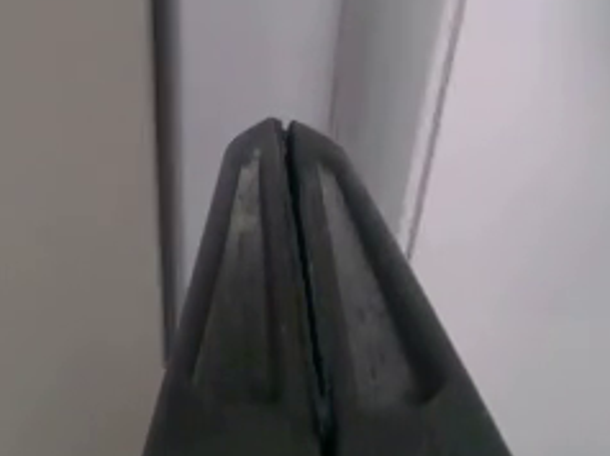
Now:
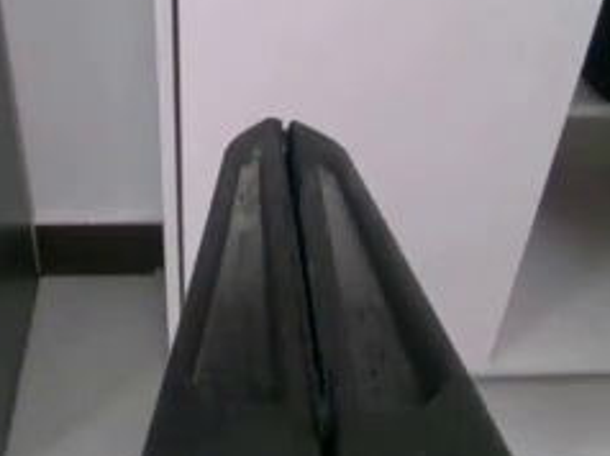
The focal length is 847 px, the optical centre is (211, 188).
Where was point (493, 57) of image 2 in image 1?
out of view
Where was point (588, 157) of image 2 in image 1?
out of view
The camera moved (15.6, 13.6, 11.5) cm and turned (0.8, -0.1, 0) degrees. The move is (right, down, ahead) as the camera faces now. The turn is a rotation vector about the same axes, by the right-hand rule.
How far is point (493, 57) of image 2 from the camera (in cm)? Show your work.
Same point in image 1: out of view, so can't triangulate
Depth by eye ≈ 46.6 cm
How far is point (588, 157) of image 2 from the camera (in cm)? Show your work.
Same point in image 1: out of view, so can't triangulate
Depth by eye ≈ 80.5 cm
